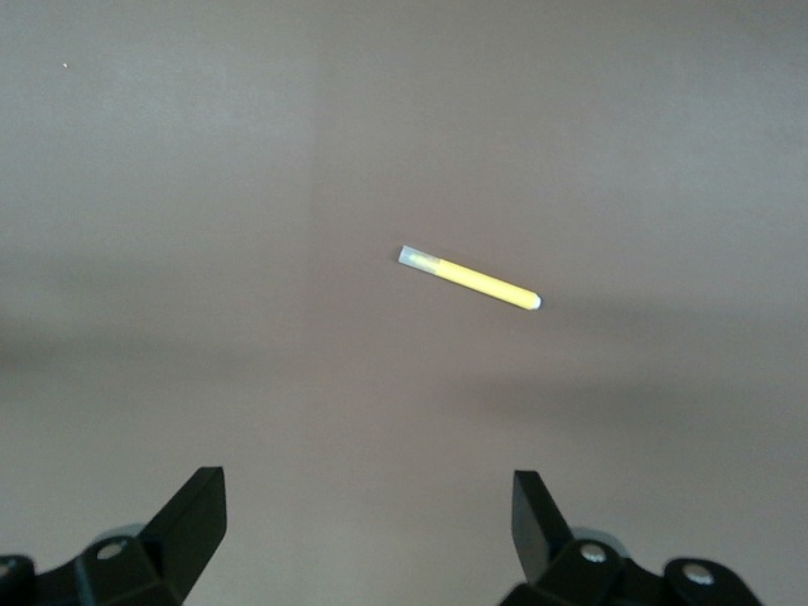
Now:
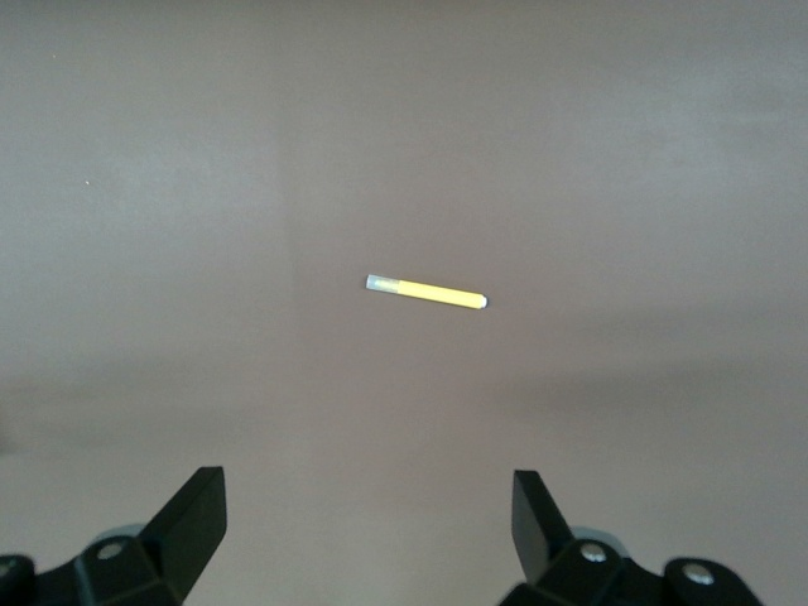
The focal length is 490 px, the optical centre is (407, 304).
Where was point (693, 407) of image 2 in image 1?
[749, 462]
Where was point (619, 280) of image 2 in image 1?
[701, 304]
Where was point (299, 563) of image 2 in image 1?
[264, 558]
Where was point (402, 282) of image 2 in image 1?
[442, 261]
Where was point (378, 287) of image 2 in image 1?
[412, 262]
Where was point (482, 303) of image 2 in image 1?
[536, 304]
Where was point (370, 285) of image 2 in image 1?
[404, 259]
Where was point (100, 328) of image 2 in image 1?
[62, 254]
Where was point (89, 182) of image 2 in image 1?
[66, 65]
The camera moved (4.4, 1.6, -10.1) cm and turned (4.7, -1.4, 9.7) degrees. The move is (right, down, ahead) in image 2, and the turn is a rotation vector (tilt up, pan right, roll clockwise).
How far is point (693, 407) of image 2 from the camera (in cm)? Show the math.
Same point in image 1: (749, 462)
Lens distortion: small
With the camera's turn undone = (749, 462) rotated by (-4.7, 1.4, -9.7) degrees = (803, 446)
Disparity in x = 803 - 693 = 110 px
Pixels from centre = 803 - 407 = 396 px
Depth = (focal length * move right - pixels from centre * move ahead) / disparity = (490 * 4.4 - 396 * (-10.1)) / 110 = (2156 - (-3999.6)) / 110 = 6155.6 / 110 = 56.0 cm
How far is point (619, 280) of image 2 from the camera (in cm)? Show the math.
Same point in image 1: (701, 304)
Lens distortion: small
With the camera's turn undone = (701, 304) rotated by (-4.7, 1.4, -9.7) degrees = (716, 293)
Disparity in x = 716 - 619 = 97 px
Pixels from centre = 716 - 407 = 309 px
Depth = (focal length * move right - pixels from centre * move ahead) / disparity = (490 * 4.4 - 309 * (-10.1)) / 97 = (2156 - (-3120.9)) / 97 = 5276.9 / 97 = 54.4 cm
